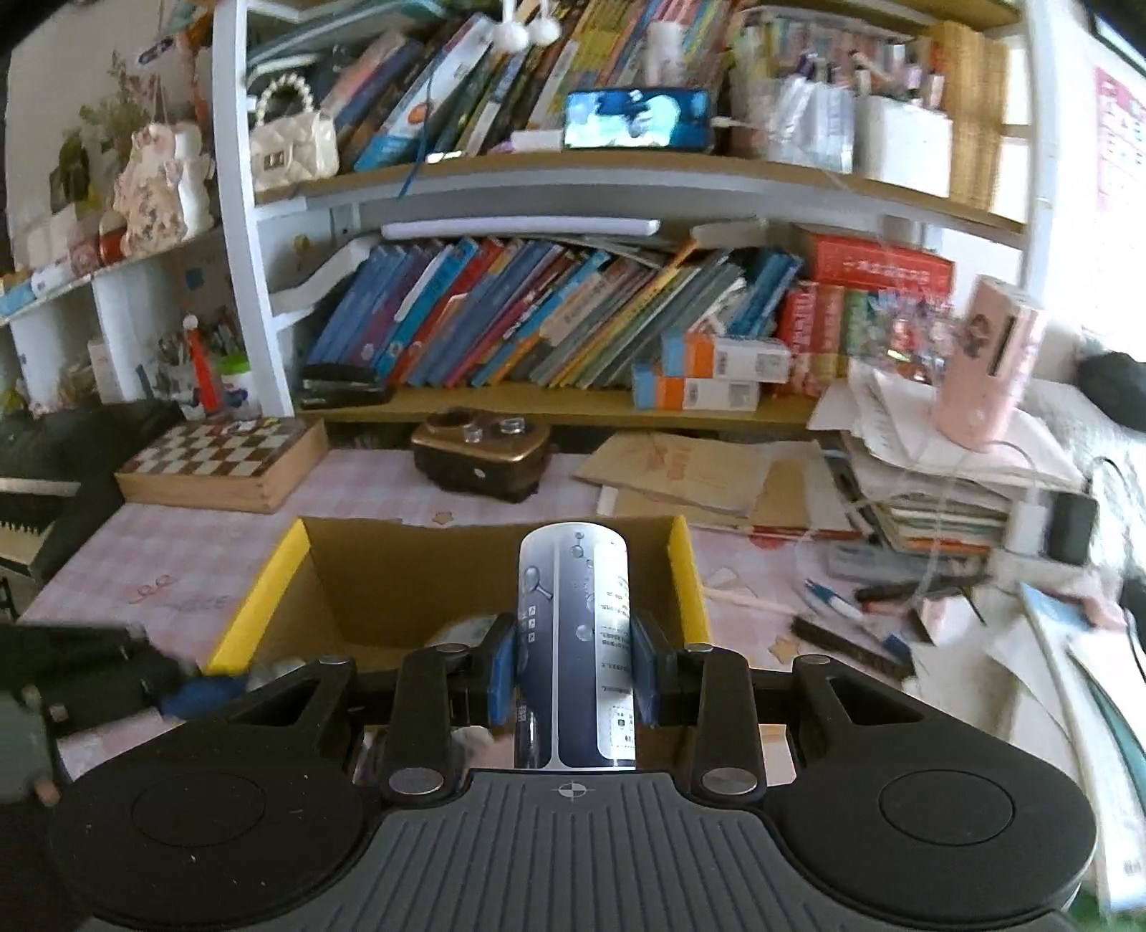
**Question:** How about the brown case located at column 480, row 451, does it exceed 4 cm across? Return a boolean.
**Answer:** true

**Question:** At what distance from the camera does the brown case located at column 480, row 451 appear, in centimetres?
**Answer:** 50.3 cm or so.

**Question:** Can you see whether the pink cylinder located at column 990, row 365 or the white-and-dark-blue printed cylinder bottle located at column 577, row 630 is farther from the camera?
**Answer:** That would be the pink cylinder.

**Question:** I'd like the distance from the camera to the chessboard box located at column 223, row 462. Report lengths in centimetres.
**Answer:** Roughly 51.4 cm.

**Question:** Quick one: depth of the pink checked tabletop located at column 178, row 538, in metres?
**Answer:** Its depth is about 0.471 m.

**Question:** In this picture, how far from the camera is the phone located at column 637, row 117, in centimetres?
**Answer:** That's 43.6 cm.

